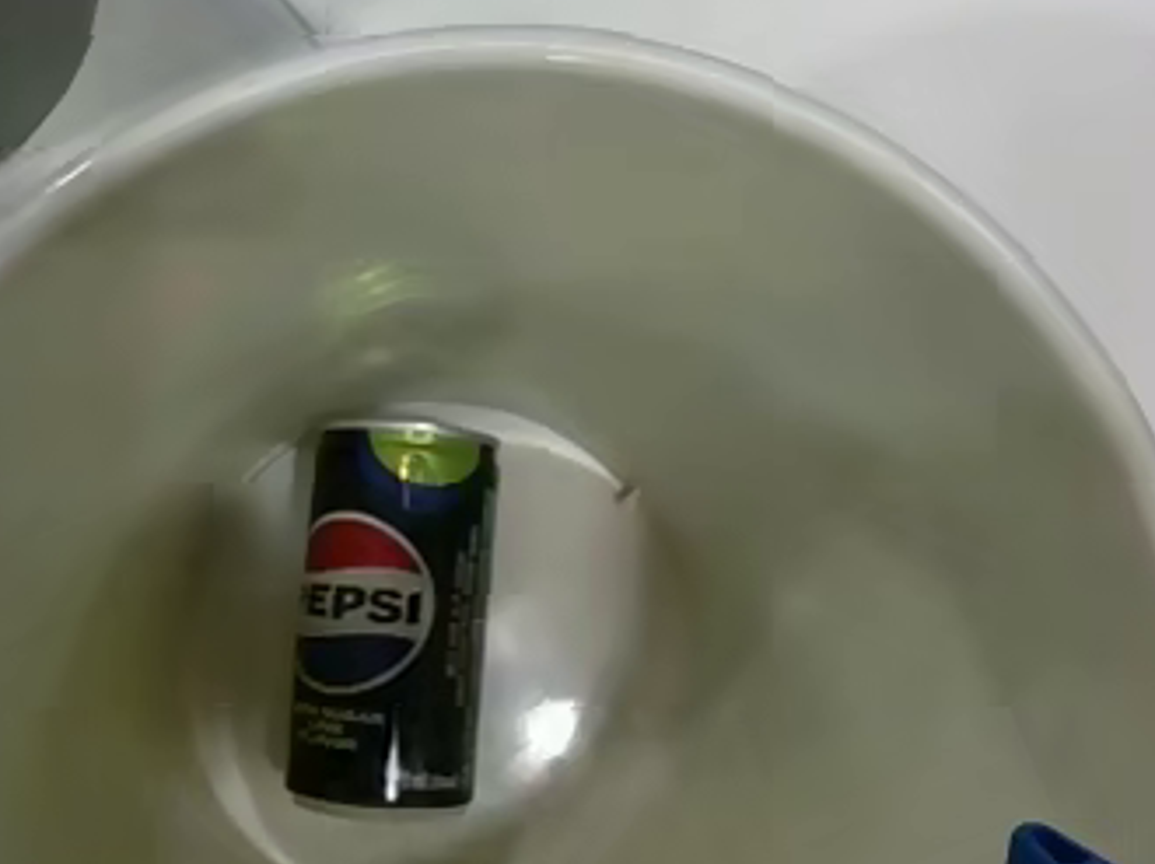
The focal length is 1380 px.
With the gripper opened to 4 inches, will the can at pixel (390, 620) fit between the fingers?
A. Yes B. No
A
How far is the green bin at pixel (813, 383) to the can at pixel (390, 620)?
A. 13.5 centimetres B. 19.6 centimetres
A
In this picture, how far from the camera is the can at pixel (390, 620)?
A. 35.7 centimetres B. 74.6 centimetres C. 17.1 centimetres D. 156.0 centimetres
A
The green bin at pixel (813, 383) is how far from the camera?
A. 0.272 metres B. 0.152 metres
A
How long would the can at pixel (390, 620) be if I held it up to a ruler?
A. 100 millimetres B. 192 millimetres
A
